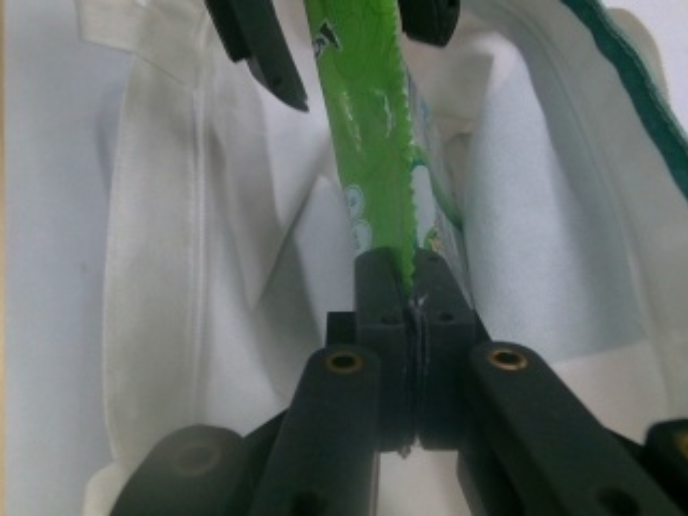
**Question:** Need depth of the point at 41,452 from the camera.
Options: 11.5 cm | 20.1 cm
**Answer:** 20.1 cm

**Question:** Length of the straight line joining the point at 403,325 and the point at 87,201?
Options: 22.8 cm | 93.2 cm | 46.1 cm
**Answer:** 22.8 cm

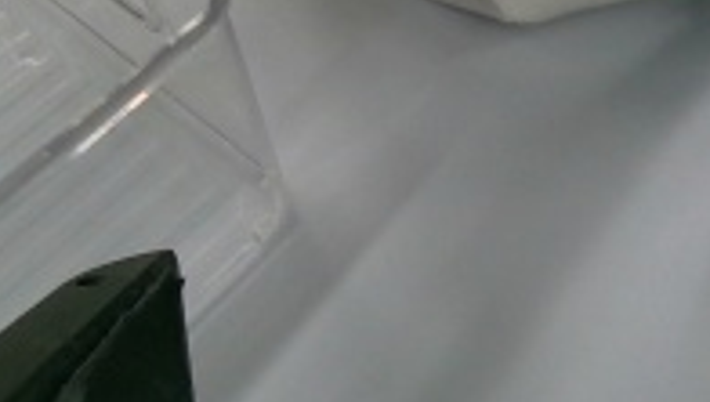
**Question:** Need depth of the point at 479,157 from the camera.
Options: 19.8 cm | 29.3 cm
**Answer:** 19.8 cm

**Question:** Length of the straight line joining the point at 425,34 and the point at 479,157?
Options: 6.7 cm | 4.1 cm
**Answer:** 4.1 cm

